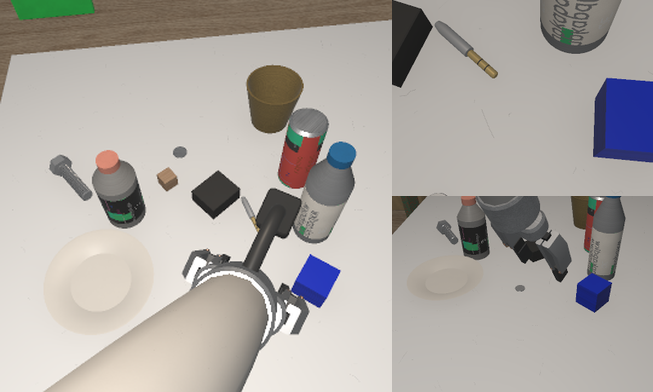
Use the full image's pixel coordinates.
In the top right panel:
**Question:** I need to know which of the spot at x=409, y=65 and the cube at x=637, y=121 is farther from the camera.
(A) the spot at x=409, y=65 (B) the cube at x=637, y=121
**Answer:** (A) the spot at x=409, y=65

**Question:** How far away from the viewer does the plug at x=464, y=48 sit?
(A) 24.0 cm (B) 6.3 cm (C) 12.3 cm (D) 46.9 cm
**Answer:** (A) 24.0 cm

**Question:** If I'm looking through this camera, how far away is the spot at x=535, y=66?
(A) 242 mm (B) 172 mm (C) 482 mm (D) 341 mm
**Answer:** (A) 242 mm

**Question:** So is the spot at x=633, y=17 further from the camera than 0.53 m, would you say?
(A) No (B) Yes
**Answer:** (A) No

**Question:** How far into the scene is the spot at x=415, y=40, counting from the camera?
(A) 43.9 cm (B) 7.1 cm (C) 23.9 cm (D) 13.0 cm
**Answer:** (C) 23.9 cm

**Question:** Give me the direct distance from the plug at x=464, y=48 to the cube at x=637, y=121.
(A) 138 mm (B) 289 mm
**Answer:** (A) 138 mm

